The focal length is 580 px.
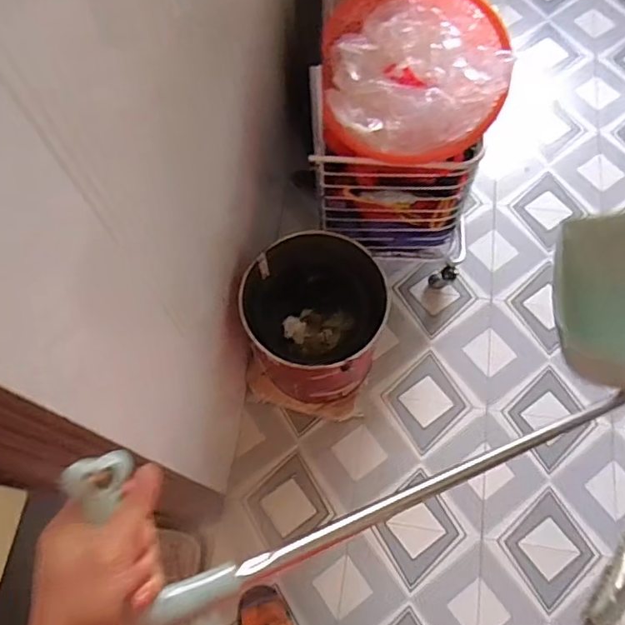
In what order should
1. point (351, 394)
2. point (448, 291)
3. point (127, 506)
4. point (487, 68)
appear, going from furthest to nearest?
point (448, 291) → point (351, 394) → point (487, 68) → point (127, 506)

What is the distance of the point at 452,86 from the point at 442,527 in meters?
0.96

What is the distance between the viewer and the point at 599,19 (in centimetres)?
187.2

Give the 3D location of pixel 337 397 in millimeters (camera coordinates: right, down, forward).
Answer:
(59, 204, 1387)

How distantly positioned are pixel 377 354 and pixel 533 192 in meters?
0.69

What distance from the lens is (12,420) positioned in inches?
19.35

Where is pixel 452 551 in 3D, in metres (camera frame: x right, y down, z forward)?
(0.323, 0.552, 1.338)

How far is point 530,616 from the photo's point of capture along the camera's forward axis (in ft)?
4.21

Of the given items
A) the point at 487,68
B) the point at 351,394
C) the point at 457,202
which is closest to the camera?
the point at 487,68

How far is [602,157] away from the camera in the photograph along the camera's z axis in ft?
5.56

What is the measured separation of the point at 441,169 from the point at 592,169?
0.85 metres

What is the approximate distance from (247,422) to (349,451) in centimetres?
25.8

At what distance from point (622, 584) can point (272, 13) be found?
53.38 inches

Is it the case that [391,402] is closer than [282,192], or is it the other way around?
[391,402]

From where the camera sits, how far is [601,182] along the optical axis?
1666mm

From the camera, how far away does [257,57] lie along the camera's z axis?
1264 mm

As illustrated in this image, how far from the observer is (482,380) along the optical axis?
1.49m

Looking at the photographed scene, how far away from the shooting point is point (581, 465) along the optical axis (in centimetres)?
139.5

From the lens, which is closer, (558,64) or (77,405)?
(77,405)

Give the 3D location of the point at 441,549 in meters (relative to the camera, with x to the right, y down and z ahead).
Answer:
(0.298, 0.549, 1.339)

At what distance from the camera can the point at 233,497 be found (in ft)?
4.47

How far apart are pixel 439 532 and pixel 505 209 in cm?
90.7

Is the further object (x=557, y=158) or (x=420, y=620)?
(x=557, y=158)
